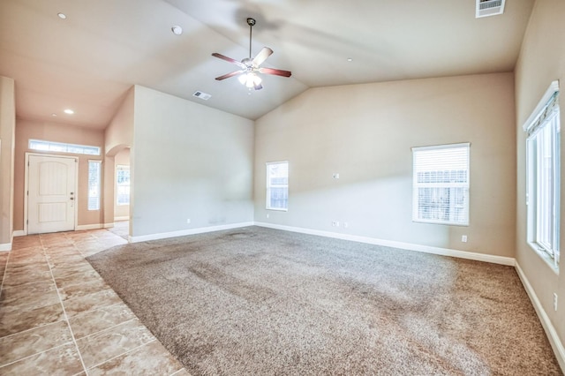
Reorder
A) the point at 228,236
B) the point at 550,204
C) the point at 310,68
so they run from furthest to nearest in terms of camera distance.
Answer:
the point at 228,236 > the point at 310,68 > the point at 550,204

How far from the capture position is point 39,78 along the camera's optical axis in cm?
470

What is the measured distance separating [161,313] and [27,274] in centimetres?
268

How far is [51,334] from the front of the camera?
207cm

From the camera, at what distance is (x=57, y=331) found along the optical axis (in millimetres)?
2121

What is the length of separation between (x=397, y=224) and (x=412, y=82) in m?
3.03

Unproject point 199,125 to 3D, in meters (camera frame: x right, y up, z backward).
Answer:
(-2.32, 1.75, -6.68)

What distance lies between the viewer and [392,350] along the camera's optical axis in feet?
6.15

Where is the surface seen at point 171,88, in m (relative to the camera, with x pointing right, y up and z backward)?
(-2.68, 2.40, -5.76)

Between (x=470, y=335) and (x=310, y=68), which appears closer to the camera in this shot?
(x=470, y=335)

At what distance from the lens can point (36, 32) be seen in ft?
12.0

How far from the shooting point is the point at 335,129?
20.4 ft

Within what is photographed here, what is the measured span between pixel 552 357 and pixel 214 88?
6785mm

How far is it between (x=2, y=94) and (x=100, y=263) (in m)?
3.81

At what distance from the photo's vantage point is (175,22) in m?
3.91

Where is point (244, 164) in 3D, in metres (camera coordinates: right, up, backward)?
(-1.28, 0.78, -7.94)

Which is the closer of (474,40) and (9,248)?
(474,40)

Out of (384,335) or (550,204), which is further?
(550,204)

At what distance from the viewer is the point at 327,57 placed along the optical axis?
4668 mm

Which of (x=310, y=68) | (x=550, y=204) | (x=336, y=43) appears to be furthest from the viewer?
(x=310, y=68)

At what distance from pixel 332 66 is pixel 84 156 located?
25.0 ft

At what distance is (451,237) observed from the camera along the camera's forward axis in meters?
4.58

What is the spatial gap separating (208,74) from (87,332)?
5.09 metres
